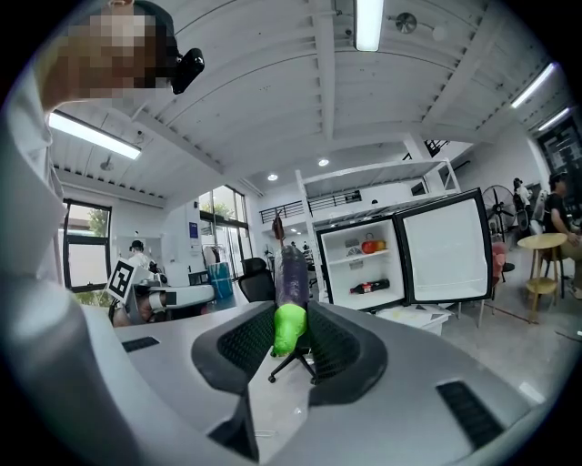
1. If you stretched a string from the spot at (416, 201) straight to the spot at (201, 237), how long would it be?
4958 mm
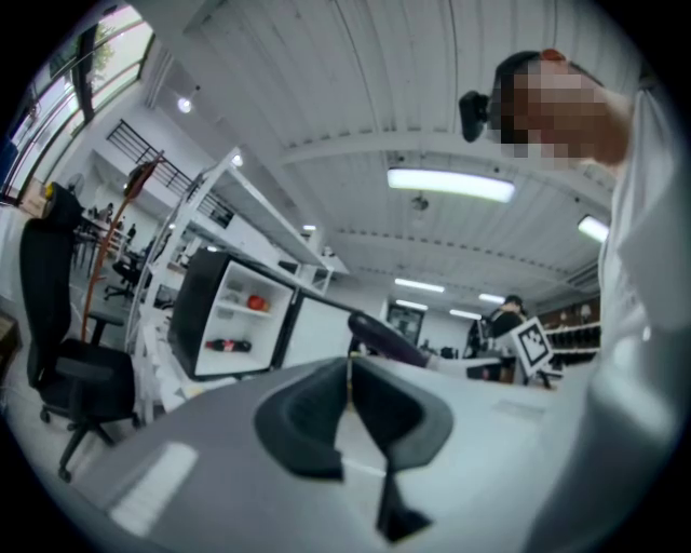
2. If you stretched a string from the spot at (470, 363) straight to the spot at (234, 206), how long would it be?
1963 mm
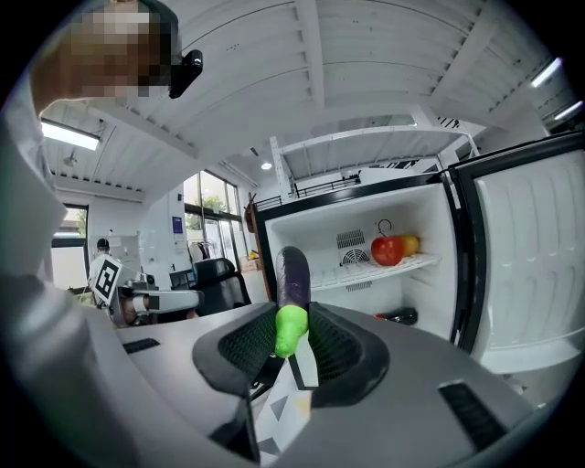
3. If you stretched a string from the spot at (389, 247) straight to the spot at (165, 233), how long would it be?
3926 mm
